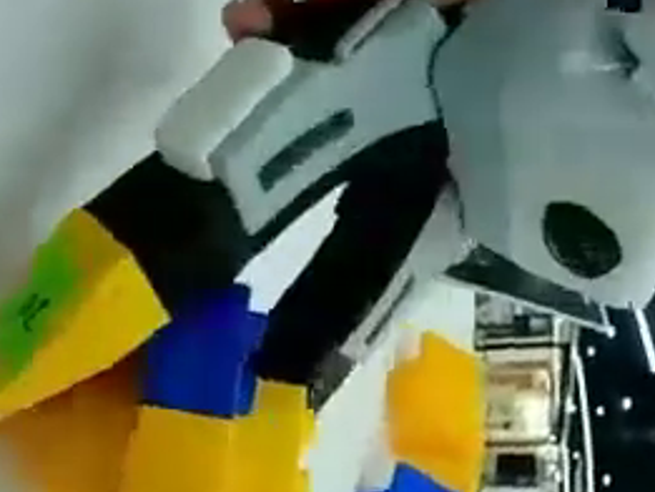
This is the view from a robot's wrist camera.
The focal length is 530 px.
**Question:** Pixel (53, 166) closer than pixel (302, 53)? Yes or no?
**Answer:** No.

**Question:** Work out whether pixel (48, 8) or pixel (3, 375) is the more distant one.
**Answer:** Pixel (48, 8).

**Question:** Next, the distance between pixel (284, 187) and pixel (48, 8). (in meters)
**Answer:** 0.105 metres

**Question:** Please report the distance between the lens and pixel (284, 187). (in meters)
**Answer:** About 0.112 metres.

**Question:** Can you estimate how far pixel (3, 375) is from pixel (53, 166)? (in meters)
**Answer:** roughly 0.069 metres

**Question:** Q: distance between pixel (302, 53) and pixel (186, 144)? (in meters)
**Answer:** My estimate is 0.031 metres.

